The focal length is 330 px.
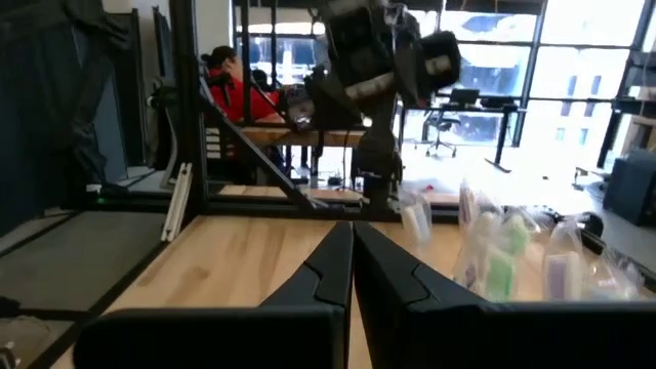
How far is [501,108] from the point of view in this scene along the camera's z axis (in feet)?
13.181

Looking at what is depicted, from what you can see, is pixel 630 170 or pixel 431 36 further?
pixel 630 170

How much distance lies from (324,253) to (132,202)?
71.2 cm

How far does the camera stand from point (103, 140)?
115.79 inches

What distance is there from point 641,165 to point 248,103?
9.992ft

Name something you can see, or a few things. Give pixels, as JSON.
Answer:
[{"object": "station", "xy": [513, 251]}]

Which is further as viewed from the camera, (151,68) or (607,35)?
(607,35)

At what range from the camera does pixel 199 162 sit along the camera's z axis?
2.060 feet

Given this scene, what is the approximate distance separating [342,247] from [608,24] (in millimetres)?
5324

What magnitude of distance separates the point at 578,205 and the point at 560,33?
7.646 ft

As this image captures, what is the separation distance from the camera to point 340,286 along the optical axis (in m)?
0.065

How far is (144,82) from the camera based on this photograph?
11.394 ft

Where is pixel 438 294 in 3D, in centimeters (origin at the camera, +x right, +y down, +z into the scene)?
(2.0, 2.0, 6.0)

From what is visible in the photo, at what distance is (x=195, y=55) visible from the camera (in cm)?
57.4

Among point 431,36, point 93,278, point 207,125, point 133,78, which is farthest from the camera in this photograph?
point 133,78

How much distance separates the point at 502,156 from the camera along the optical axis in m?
4.218

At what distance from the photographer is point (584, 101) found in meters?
4.015

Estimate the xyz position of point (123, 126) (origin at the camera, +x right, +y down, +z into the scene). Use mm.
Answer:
(-1984, -536, 3248)
